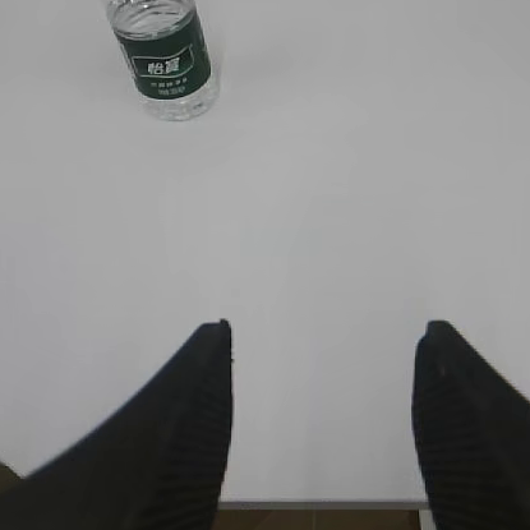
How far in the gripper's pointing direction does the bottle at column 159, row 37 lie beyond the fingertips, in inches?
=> 13.0 inches
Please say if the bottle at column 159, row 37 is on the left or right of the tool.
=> left
